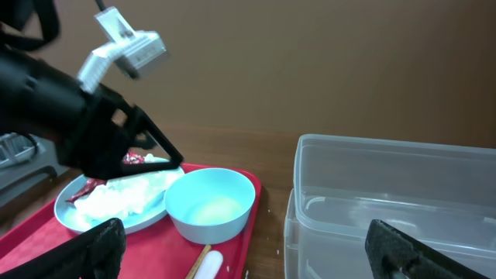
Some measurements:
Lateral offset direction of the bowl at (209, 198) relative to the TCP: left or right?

Left

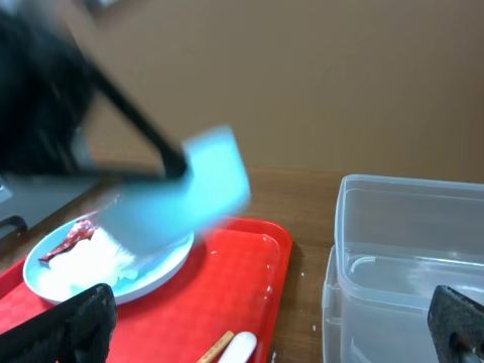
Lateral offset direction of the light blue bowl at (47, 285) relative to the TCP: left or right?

Left

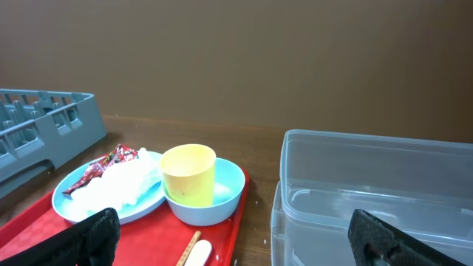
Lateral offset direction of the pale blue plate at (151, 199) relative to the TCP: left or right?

Left

